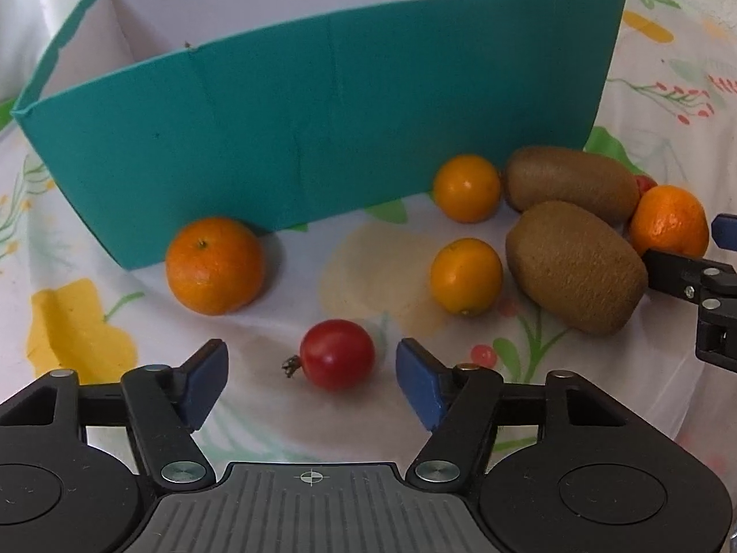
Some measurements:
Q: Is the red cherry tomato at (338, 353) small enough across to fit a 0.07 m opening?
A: Yes
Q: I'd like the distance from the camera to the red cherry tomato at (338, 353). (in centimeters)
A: 15.4 cm.
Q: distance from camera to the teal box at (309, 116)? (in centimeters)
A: Close to 16.7 cm.
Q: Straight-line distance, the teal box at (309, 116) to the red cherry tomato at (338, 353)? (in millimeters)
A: The distance is about 93 mm.
